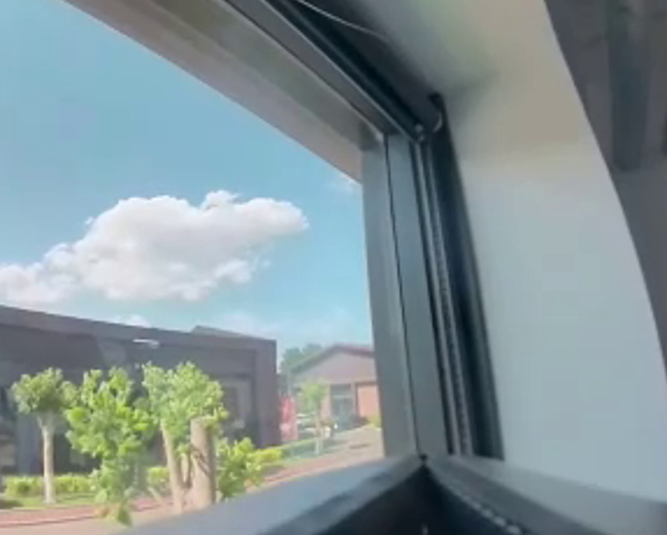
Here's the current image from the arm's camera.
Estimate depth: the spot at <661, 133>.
That's 35.2 inches.
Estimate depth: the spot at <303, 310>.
That's 19.4 inches.
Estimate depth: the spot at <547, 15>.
That's 17.2 inches.
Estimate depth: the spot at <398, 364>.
That's 20.0 inches.
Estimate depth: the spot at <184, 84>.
That's 16.6 inches.
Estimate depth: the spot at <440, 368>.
That's 18.2 inches.
